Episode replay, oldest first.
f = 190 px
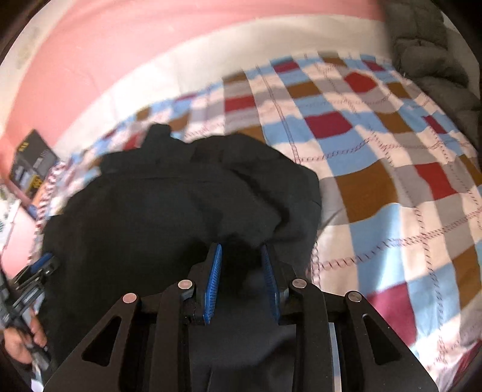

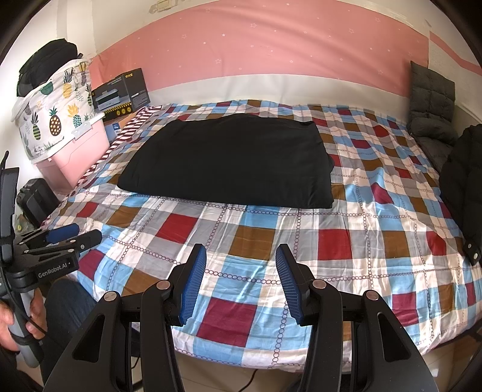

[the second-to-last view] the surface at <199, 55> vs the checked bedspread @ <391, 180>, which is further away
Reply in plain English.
The surface at <199, 55> is the farther one.
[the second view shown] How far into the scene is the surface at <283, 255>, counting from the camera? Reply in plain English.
About 10.7 cm.
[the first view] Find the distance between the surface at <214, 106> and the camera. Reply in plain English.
It's 39.6 cm away.
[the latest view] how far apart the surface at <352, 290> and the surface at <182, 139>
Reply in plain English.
~52.8 cm
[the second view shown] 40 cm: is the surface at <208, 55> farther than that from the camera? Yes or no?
yes
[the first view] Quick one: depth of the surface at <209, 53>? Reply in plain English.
Approximately 41.0 cm.
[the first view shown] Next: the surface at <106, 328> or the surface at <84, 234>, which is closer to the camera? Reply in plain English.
The surface at <106, 328> is the nearer one.
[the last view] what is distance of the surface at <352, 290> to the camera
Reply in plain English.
24.3 cm.
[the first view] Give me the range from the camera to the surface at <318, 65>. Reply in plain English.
I'd estimate 37.2 cm.
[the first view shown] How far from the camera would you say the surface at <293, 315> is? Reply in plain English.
Its depth is about 6.3 cm.
